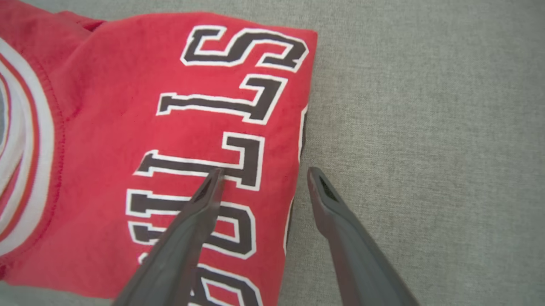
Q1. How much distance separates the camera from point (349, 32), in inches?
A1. Point (349, 32) sits about 5.6 inches away.

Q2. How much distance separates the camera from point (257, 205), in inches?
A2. Point (257, 205) sits about 4.0 inches away.

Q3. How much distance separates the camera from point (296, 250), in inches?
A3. Point (296, 250) sits about 4.9 inches away.

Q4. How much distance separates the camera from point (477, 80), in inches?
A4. Point (477, 80) sits about 5.0 inches away.

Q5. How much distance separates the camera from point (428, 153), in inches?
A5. Point (428, 153) sits about 4.8 inches away.

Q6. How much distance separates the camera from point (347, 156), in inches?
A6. Point (347, 156) sits about 5.1 inches away.

